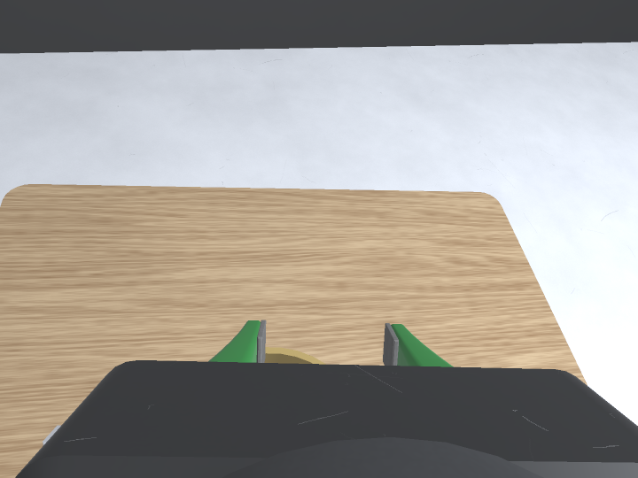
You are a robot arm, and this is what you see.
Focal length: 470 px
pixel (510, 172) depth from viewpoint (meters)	0.449
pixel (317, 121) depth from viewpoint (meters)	0.444
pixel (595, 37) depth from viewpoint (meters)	0.787
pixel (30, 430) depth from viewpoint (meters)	0.248
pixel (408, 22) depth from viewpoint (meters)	0.649
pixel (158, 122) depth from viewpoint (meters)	0.406
